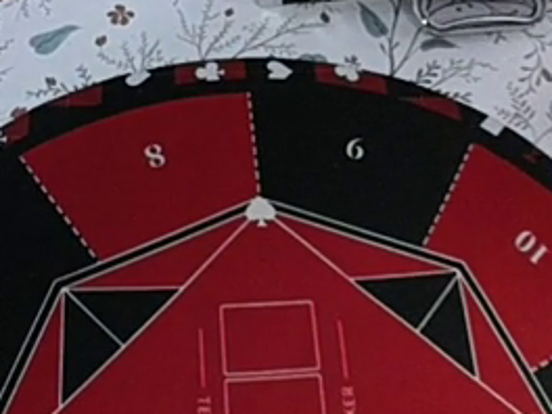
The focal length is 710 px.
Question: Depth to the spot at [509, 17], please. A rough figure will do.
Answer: 0.45 meters

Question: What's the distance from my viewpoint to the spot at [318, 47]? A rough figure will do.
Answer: 0.43 meters

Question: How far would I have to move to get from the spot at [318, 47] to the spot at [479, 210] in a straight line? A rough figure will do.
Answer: 0.14 meters

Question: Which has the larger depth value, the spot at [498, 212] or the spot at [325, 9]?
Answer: The spot at [325, 9]

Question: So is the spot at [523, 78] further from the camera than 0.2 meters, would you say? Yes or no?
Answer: Yes

